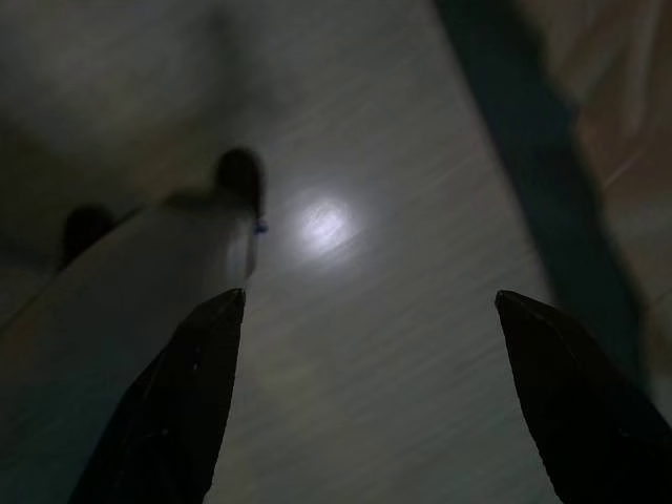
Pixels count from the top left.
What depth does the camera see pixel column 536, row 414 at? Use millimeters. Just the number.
90
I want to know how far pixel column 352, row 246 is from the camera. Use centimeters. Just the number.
64.0
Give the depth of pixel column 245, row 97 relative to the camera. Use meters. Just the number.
0.579
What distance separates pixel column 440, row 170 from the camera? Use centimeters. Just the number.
62.7
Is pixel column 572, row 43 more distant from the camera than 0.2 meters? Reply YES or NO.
YES
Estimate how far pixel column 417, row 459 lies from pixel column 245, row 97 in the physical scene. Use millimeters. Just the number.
713
